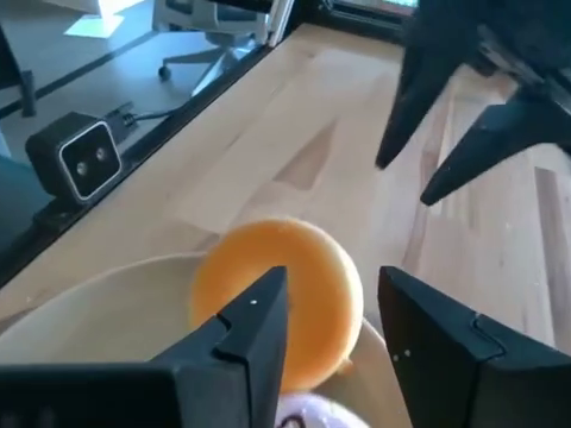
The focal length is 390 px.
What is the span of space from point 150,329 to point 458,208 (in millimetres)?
236

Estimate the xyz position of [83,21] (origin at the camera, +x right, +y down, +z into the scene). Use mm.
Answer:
(-1318, -1257, 2573)

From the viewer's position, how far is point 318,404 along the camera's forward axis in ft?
0.51

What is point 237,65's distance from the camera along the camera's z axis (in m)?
0.45

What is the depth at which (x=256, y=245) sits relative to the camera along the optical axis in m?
0.18

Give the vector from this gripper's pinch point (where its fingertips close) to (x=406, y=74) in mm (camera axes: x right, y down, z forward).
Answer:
(44, -89, 81)

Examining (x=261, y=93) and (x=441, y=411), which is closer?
(x=441, y=411)

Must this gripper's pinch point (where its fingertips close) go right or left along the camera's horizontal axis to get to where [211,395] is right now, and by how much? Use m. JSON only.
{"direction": "left", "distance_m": 0.024}

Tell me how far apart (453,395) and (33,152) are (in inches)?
10.34

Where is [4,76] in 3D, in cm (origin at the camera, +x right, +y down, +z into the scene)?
(-130.0, -63.5, 183.5)

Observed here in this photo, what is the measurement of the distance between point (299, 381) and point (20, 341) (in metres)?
0.13

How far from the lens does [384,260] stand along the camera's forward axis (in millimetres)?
254

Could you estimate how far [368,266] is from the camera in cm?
25.0

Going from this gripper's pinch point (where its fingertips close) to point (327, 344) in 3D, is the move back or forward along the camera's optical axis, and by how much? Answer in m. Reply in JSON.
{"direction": "forward", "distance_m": 0.056}

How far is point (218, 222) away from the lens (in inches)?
10.70

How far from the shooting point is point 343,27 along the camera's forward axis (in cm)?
54.8

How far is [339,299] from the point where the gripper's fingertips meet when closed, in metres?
0.06

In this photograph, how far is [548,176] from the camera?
33.3 centimetres

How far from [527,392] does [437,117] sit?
15.40 inches

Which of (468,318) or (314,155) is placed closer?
(468,318)

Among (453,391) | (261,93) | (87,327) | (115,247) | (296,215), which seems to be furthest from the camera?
(261,93)

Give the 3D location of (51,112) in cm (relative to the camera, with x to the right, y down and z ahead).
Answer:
(-108.9, -47.5, 184.2)

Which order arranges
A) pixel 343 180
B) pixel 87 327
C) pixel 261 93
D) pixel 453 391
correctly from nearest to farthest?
pixel 453 391 → pixel 87 327 → pixel 343 180 → pixel 261 93

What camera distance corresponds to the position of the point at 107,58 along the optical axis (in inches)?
88.54

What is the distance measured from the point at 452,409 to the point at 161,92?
2.14 meters

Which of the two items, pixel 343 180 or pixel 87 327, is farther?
pixel 343 180

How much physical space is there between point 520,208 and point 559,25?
0.17 meters
